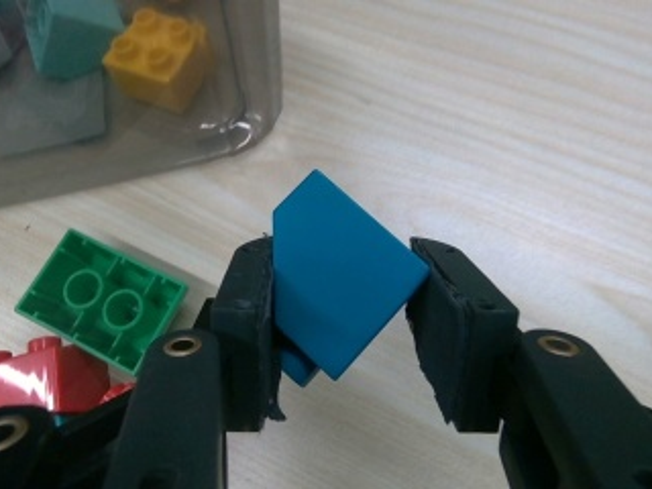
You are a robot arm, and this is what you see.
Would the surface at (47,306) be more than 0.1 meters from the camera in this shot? Yes.
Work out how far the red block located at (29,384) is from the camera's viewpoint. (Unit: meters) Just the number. 0.122
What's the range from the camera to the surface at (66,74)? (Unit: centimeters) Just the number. 18.9
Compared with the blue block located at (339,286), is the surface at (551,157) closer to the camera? No.
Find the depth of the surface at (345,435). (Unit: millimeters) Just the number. 145
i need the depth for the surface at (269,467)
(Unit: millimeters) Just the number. 142
